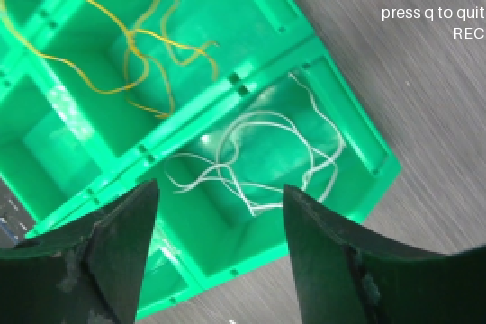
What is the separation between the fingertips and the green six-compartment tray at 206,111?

Approximately 76 mm

